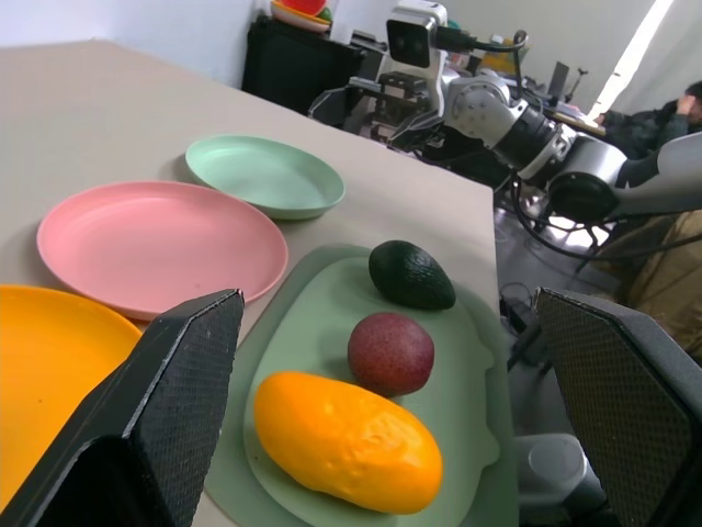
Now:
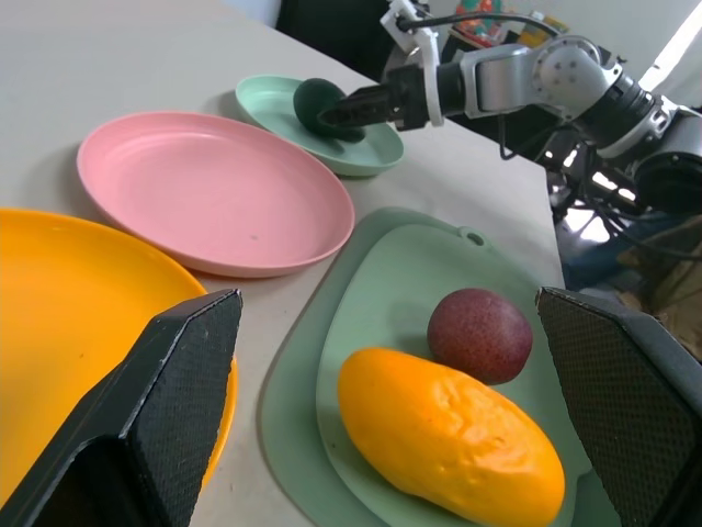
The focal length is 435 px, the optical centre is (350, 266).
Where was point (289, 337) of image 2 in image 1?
hidden
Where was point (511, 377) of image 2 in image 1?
[417, 386]
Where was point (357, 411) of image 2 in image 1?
[262, 425]
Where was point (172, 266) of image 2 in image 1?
[118, 319]
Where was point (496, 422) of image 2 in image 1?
[376, 423]
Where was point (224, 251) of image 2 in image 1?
[168, 302]
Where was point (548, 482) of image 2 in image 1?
[424, 468]
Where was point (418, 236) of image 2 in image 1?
[353, 268]
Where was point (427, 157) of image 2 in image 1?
[372, 192]
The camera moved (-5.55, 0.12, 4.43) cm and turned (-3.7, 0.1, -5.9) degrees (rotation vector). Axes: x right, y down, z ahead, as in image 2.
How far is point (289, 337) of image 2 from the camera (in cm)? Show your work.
Match in image 1: hidden, so can't triangulate
Estimated depth: about 24.5 cm
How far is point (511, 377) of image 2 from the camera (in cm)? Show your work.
Match in image 1: (417, 386)
Lens distortion: small
Without the rotation = (417, 386) rotated by (3.7, -0.1, 5.9) degrees = (404, 362)
Parallax in x = 404 - 511 = -107 px
Pixels from centre = 404 - 350 = 54 px
Depth = (focal length * move right - pixels from centre * move ahead) / parallax = (435 * (-5.55) - 54 * 4.43) / (-107) = (-2414.25 - 239.22) / (-107) = -2653.47 / (-107) = 24.8 cm
